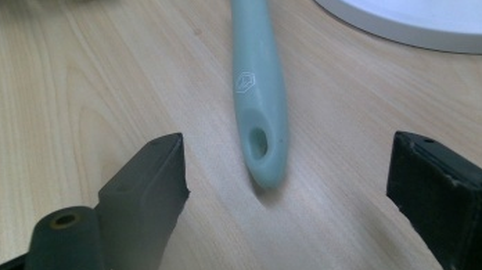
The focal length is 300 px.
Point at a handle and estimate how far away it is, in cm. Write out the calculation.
Position in the image: (259, 85)
Edge pixels: (233, 82), (282, 79)
Span in the image = √((282 − 233)² + (82 − 79)²) = 49 px
Real span ≈ 2.3 cm
Depth = focal length × real span / span in the image = 300 × 2.3 / 49 = 14.1 cm
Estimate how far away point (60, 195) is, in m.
0.138
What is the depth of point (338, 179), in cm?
12.9
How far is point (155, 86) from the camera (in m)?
0.172
